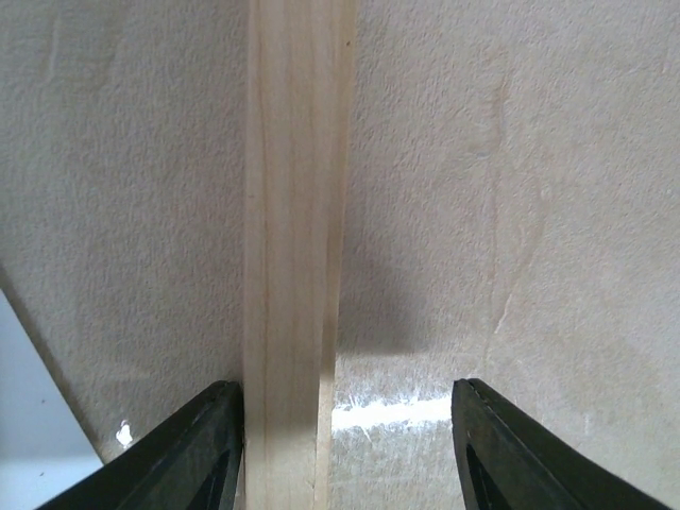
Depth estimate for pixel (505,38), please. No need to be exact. Approximately 9 centimetres.
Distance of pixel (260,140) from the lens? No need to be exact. It's about 8 centimetres away.
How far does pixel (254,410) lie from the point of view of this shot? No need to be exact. The depth is 9 centimetres.
